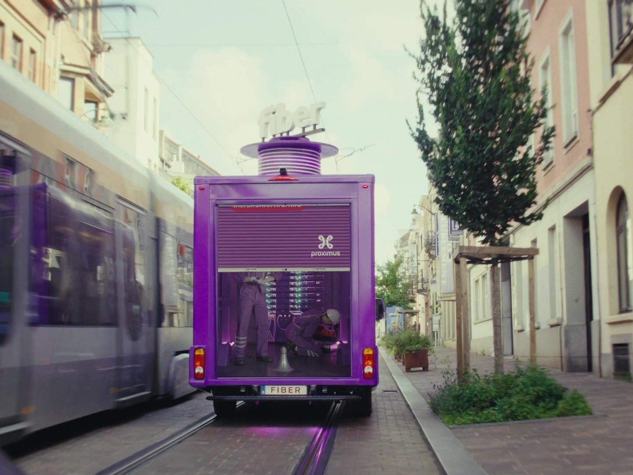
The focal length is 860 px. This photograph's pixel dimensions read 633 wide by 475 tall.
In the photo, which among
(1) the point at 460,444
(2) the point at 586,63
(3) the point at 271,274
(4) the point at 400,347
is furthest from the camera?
(4) the point at 400,347

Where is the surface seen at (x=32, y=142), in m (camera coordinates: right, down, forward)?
(-2.51, -0.84, 7.64)

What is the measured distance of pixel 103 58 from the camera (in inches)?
1552

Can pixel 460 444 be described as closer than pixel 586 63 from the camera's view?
Yes

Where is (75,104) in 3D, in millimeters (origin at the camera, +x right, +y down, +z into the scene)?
(-8700, -4802, 31236)

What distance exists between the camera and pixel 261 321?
11.0 metres

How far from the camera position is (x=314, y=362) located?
11007 millimetres

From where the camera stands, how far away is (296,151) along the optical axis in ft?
41.2

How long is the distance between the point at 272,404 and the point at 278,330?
1.58 m

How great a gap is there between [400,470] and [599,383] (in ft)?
27.0

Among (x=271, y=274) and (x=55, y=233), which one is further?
(x=271, y=274)

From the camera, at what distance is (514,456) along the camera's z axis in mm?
6994

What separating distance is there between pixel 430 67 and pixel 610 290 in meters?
6.31

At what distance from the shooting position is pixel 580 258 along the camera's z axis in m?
19.2

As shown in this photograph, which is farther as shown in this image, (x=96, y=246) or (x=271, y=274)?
(x=271, y=274)

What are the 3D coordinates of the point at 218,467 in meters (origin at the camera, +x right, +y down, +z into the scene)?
(-0.80, 1.88, 7.03)

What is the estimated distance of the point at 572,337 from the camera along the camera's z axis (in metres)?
18.5

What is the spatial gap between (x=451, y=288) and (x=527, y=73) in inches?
1278

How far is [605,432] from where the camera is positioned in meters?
7.96

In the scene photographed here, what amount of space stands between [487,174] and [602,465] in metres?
5.63

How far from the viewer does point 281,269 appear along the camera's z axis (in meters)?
10.2

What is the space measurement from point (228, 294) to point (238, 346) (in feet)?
2.23

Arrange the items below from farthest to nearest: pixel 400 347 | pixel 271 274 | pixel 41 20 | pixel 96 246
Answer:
pixel 41 20
pixel 400 347
pixel 271 274
pixel 96 246
